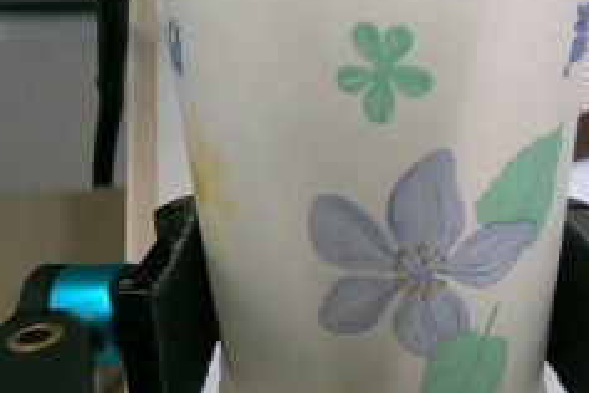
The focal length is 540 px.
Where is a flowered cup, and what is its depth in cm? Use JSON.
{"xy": [381, 78], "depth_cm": 6.4}
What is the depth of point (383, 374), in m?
0.081
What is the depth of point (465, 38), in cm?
6.3
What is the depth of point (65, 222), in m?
0.364
